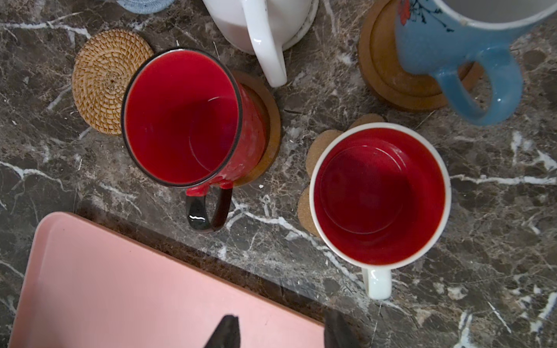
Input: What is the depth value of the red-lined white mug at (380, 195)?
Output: 23.1cm
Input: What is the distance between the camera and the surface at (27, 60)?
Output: 31.5cm
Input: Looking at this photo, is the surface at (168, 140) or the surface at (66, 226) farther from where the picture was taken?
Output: the surface at (66, 226)
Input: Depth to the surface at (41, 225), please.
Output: 29.1cm
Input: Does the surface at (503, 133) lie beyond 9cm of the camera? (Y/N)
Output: Y
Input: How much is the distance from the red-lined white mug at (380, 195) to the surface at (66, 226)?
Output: 34.1cm
